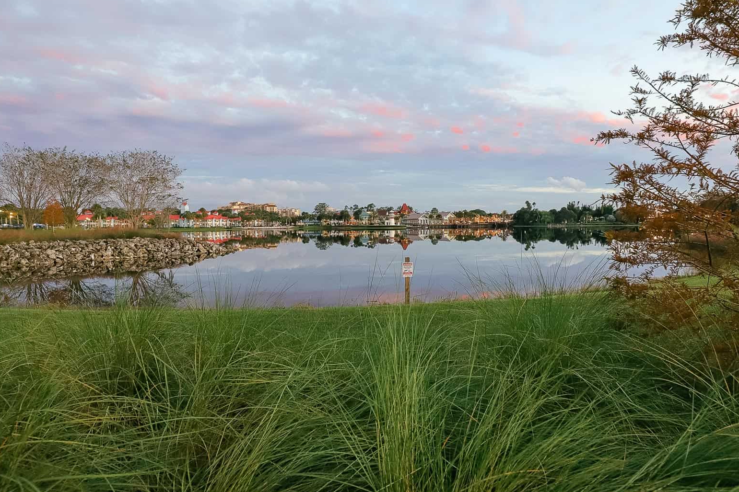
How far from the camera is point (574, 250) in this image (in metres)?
21.8

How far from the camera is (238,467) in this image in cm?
174

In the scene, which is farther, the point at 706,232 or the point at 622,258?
the point at 622,258

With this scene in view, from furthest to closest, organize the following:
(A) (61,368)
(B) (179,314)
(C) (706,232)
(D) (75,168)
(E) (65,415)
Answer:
1. (D) (75,168)
2. (B) (179,314)
3. (C) (706,232)
4. (A) (61,368)
5. (E) (65,415)

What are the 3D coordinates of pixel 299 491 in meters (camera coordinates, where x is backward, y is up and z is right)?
(-1.80, -1.07, -0.30)

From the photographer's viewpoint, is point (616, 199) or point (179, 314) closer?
point (616, 199)

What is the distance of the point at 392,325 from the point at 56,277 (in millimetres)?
19915

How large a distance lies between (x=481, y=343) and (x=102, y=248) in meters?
27.6

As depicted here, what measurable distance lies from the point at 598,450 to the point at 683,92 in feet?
8.68

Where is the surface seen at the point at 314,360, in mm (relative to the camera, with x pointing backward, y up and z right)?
(-3000, -826, -396)

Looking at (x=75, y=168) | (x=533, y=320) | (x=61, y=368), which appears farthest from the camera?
(x=75, y=168)

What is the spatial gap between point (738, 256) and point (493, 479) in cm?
293

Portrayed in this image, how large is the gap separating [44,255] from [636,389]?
27.3m

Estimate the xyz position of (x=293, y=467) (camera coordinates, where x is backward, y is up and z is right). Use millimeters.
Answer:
(-1856, -992, -341)

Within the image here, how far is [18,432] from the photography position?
1814 mm

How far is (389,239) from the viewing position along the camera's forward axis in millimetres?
52819

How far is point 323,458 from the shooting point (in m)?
2.04

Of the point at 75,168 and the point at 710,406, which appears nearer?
the point at 710,406

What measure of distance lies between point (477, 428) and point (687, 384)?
183 cm

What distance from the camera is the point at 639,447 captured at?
6.54ft

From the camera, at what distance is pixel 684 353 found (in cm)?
300

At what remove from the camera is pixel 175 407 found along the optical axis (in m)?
2.48

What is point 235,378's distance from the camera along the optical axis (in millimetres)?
2461
